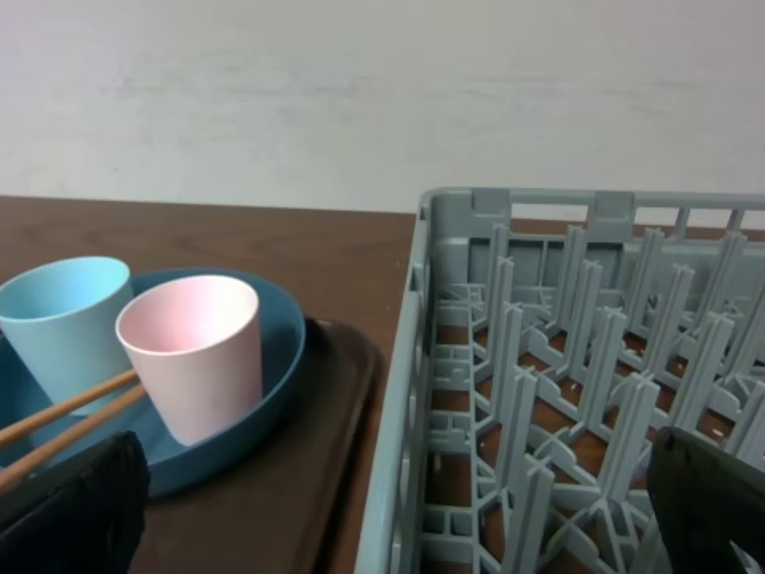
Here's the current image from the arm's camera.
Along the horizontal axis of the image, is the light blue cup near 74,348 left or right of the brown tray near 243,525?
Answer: left
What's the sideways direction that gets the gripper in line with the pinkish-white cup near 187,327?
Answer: left
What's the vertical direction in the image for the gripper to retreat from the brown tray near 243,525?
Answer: up
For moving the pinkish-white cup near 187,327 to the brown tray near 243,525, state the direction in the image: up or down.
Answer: down
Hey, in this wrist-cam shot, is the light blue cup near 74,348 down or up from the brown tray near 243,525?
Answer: up
